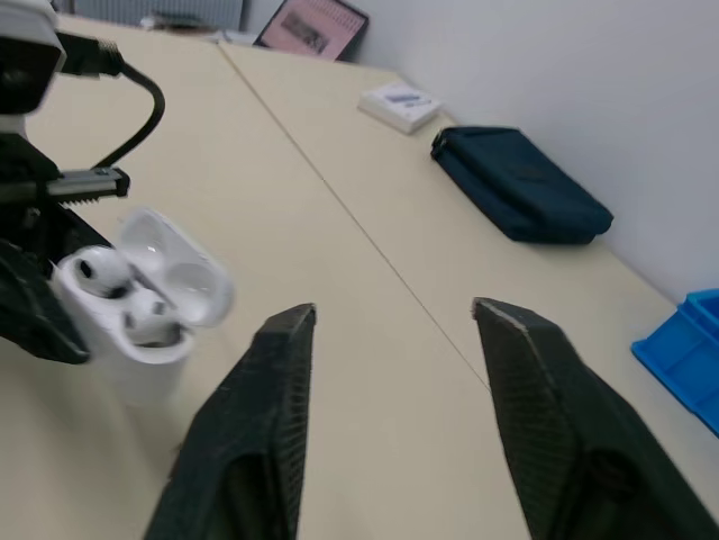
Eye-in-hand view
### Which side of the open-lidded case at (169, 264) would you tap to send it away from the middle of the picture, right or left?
right

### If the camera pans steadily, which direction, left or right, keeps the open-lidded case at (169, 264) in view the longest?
left

